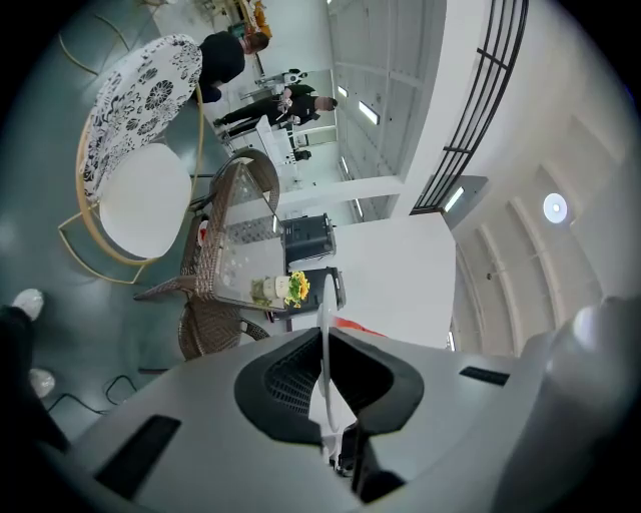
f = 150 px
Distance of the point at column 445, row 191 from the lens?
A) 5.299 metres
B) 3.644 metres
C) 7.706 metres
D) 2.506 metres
D)
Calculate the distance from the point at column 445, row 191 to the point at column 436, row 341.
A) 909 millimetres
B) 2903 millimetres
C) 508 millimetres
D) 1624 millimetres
B)
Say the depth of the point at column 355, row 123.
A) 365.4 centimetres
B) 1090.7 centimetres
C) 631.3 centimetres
A)
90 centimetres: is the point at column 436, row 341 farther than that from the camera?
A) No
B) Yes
B)
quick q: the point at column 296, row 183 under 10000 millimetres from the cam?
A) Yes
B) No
A)
